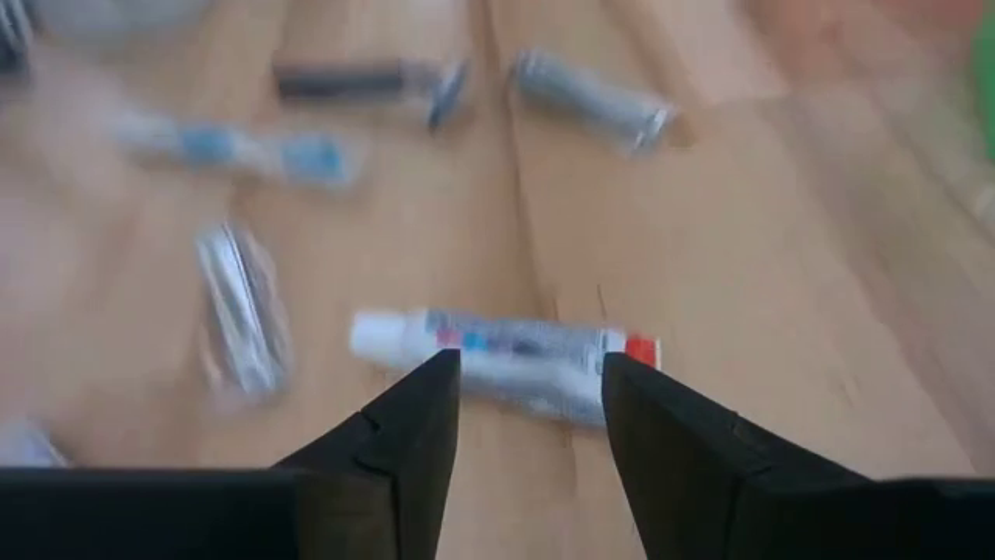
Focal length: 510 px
To aim straight at the dark razor near (373, 78), how far up or down in the gripper's own frame should the gripper travel?
Answer:
6.3 cm up
What is the forward (approach-axis) distance from the jaw tips to the dark razor near (373, 78)?
Answer:
About 20.0 cm
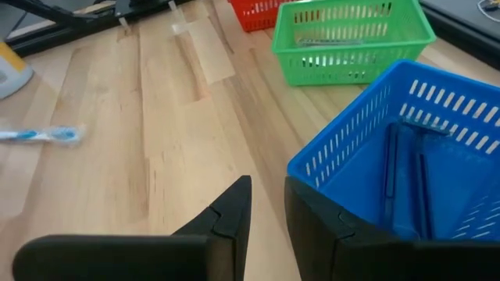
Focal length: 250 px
What is the forward (approach-axis) distance from the jaw tips to the toothbrush near (43, 134)?
Answer:
About 21.6 cm
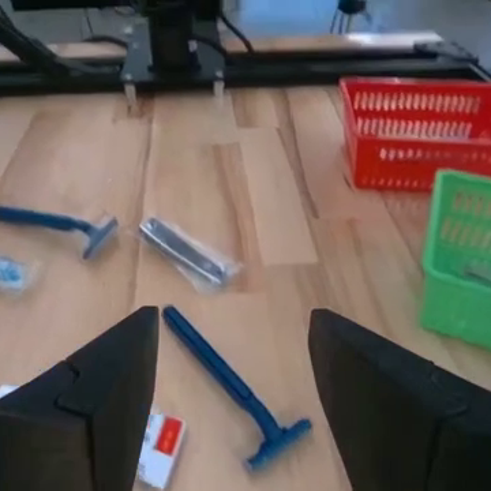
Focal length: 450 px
What is the forward (approach-axis) distance from the jaw tips to the razor near (225, 382)?
Answer:
About 10.9 cm
